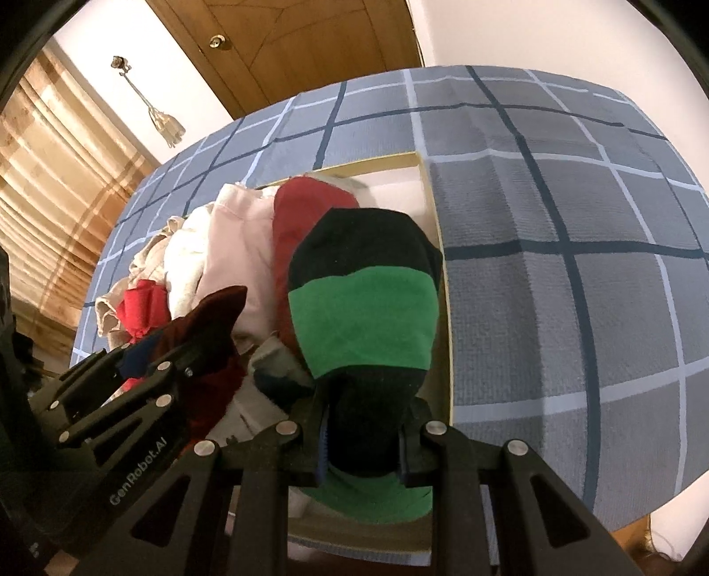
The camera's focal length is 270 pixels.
Question: Point column 181, row 413 and point column 227, row 319: which of them is farther from the lens?
Answer: point column 227, row 319

Question: Point column 381, row 298 and point column 552, row 272: which of them is farther from the lens?
Answer: point column 552, row 272

Question: Point column 338, row 337 and point column 387, row 204: which of them is farther from the lens?
Answer: point column 387, row 204

Question: Is the camera more than 10 inches away from point column 173, row 289? (Y/N)
Answer: N

Question: How far is point column 338, row 337 away from point column 387, row 204?
Answer: 5.3 inches

